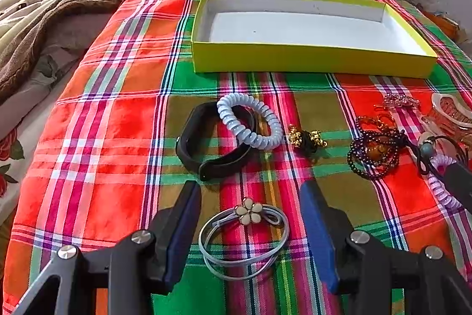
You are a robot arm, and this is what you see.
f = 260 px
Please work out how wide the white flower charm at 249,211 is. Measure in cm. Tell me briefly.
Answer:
Something like 1.6 centimetres.
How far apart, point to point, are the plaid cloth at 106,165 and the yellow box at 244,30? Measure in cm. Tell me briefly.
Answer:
Estimated: 21.8 centimetres.
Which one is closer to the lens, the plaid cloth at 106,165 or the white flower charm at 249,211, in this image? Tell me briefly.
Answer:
Going with the white flower charm.
